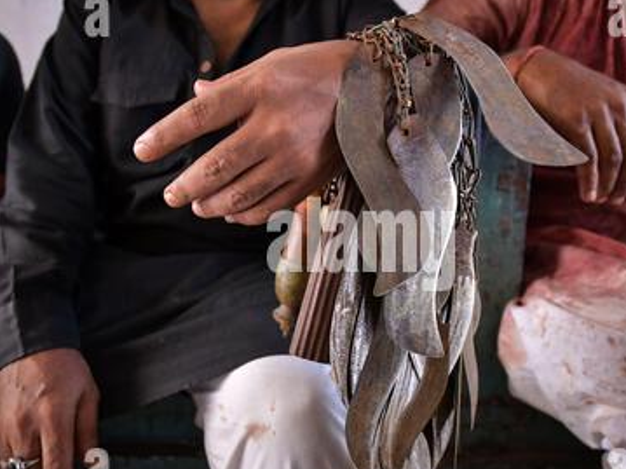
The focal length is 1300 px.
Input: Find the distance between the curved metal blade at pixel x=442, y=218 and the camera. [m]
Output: 1.040 m
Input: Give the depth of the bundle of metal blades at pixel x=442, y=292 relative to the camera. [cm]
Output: 109.0 cm
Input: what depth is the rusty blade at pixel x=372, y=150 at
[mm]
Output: 1025 mm
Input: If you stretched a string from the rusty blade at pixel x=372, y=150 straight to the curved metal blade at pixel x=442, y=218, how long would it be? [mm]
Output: 79 mm
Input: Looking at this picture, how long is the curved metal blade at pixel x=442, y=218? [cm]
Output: 19.1 cm
